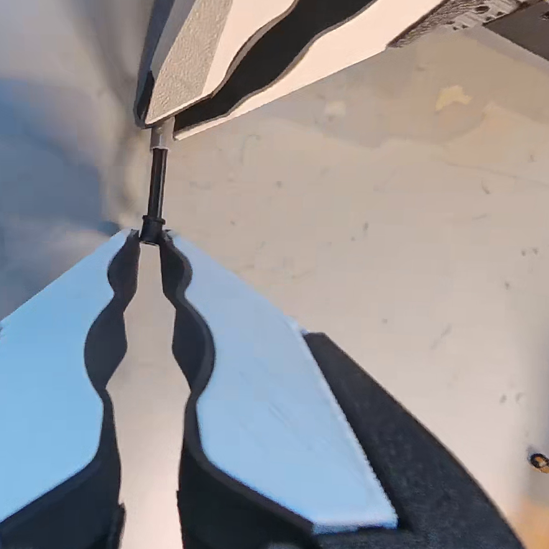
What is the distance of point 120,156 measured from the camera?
15.0 centimetres

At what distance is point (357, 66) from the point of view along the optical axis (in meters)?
0.21

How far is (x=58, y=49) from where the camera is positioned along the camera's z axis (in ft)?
0.45

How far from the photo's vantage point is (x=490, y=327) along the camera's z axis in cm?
26.6

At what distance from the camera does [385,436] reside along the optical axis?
81 mm

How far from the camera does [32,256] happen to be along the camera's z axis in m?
0.13

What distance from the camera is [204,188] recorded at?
169 millimetres
